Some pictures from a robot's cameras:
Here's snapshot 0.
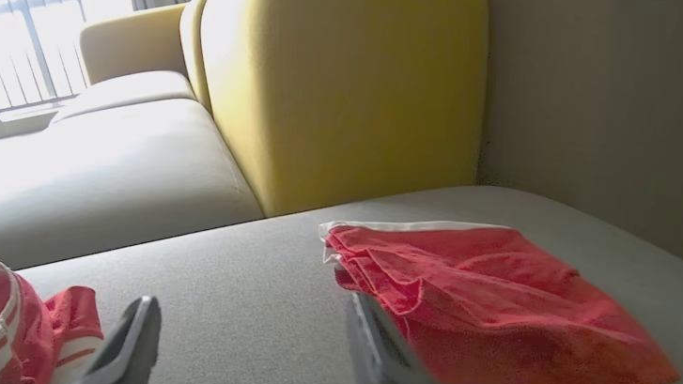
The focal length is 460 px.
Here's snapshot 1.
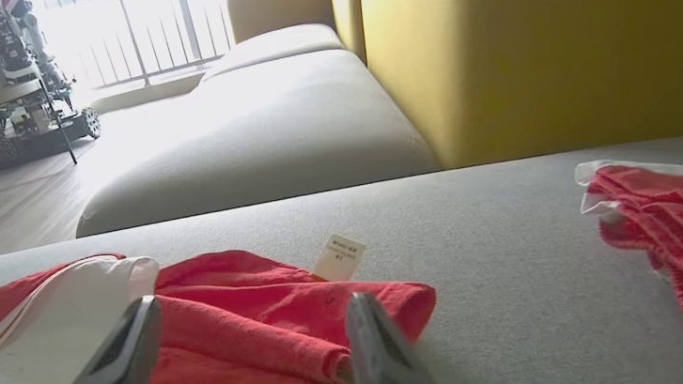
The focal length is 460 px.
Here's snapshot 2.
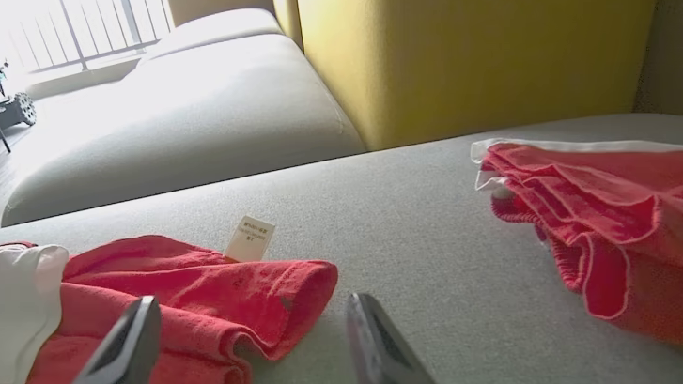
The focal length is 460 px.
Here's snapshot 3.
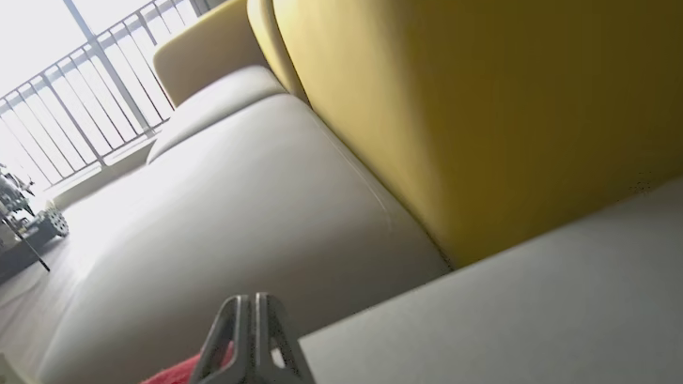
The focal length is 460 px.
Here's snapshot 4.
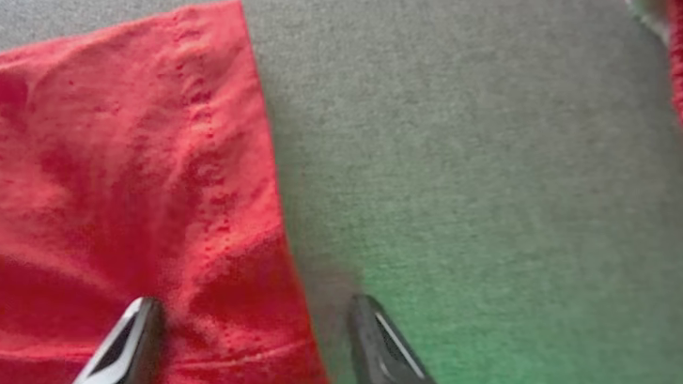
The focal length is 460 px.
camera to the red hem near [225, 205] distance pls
10.2 cm
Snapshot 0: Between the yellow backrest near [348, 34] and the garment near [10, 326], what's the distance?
52.0 cm
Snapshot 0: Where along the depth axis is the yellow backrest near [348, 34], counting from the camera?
62.8 cm
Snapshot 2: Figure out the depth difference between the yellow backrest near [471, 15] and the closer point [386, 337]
49.5 cm
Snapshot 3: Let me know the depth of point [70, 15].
336.9 cm
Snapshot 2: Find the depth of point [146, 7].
368.0 cm
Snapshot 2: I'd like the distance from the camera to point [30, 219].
62.6 cm
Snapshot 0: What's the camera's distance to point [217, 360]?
29.6 cm
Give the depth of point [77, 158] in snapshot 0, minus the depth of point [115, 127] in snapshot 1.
-220.2 cm
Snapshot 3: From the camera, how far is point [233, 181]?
89.2 cm
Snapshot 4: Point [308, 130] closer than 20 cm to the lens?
yes
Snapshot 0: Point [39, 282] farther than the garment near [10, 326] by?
18.3 cm
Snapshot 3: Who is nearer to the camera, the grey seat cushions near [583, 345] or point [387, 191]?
the grey seat cushions near [583, 345]
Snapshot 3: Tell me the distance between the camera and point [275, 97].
152.9 cm
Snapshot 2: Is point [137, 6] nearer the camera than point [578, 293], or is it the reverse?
point [578, 293]
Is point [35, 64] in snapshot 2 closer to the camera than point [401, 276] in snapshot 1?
no
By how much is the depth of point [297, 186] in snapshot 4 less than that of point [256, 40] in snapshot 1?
217.3 cm
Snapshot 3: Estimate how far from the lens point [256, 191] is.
79.1 cm
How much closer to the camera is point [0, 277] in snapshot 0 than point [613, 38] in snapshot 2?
36.4 cm
